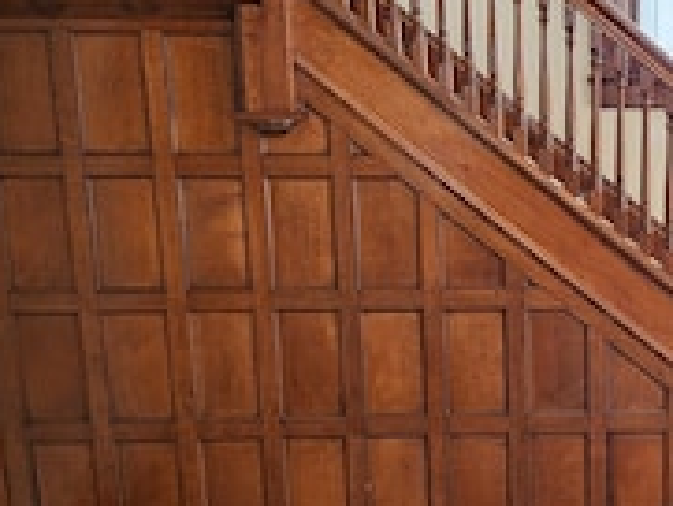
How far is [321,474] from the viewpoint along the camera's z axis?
311 cm

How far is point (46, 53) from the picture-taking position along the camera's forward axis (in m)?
3.01

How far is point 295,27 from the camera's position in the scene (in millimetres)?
2825

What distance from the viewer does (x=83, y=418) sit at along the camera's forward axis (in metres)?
3.23

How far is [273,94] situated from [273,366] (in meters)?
0.79

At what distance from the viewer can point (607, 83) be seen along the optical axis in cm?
344

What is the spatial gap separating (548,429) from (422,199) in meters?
0.79

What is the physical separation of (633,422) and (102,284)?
61.8 inches

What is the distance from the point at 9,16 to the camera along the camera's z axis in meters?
3.01

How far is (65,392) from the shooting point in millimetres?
3225

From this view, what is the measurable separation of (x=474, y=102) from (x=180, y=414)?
4.12 feet

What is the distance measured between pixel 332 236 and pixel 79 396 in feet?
2.88

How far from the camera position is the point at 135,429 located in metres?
3.20

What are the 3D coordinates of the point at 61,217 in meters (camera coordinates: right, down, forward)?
(-0.70, -0.10, 3.11)

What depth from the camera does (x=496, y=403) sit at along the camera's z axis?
295cm

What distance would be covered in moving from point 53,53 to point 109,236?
20.0 inches

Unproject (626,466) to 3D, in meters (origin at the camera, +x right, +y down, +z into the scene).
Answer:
(0.87, 0.65, 2.89)

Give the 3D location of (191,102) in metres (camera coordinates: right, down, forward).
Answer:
(-0.35, -0.41, 2.94)
